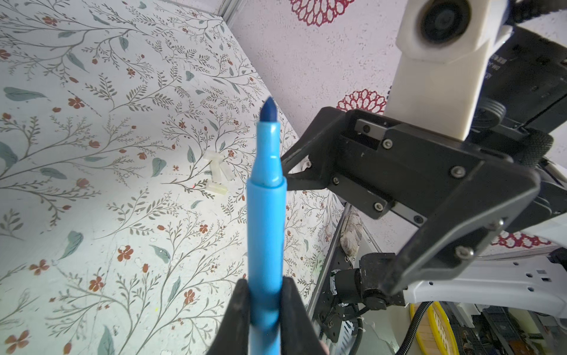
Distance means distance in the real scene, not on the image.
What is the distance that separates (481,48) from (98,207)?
339mm

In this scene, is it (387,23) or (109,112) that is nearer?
(109,112)

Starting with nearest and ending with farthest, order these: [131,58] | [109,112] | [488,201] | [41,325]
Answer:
1. [488,201]
2. [41,325]
3. [109,112]
4. [131,58]

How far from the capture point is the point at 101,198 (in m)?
0.234

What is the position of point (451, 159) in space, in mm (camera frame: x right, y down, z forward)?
(104, -8, 113)

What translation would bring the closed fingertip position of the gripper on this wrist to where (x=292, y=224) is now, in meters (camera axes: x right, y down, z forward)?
(0.050, 0.053, 0.349)

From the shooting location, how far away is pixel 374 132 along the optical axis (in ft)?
0.455

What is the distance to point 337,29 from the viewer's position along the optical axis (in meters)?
0.549

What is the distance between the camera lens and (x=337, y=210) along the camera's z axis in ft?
1.989

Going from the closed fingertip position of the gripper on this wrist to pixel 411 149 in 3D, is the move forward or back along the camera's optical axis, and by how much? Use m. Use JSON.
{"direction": "forward", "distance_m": 0.030}

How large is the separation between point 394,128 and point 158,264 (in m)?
0.280

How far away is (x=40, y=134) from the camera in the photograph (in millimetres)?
219

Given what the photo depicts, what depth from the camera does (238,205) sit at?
361 mm

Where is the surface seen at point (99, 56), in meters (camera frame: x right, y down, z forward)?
(-0.256, -0.168, 0.298)

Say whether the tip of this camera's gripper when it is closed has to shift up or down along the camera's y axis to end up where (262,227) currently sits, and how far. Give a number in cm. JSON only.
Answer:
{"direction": "up", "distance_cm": 3.3}

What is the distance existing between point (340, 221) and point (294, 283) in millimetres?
560

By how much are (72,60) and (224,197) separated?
0.277m

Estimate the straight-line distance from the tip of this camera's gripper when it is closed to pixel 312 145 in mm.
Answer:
94

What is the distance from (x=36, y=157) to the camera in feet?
0.688

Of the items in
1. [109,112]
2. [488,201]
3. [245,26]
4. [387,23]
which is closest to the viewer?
[488,201]

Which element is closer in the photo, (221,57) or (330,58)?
(221,57)

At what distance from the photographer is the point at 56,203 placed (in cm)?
20.7

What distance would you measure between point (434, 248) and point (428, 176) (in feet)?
0.159

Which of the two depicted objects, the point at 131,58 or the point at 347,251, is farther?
the point at 347,251

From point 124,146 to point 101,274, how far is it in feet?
0.495

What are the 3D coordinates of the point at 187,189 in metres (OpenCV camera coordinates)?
(-0.128, 0.020, 0.308)

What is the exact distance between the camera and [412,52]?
11.4cm
